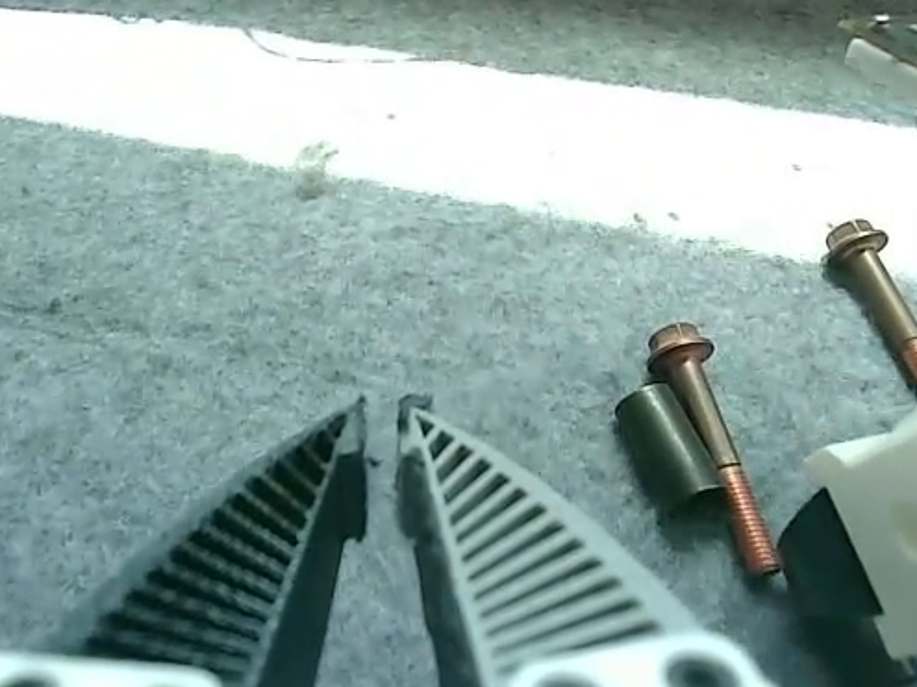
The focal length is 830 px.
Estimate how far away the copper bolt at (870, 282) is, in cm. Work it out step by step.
Actual size: about 5.4 cm
Endpoints: (846, 222), (909, 376)
Size in the image = sqrt((909 - 846)^2 + (376 - 222)^2) = 166 px
Depth = focal length * actual size / size in the image = 830 * 5.4 / 166 = 27.0 cm
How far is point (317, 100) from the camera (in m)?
0.328
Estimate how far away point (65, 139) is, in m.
0.307
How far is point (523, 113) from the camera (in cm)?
33.2
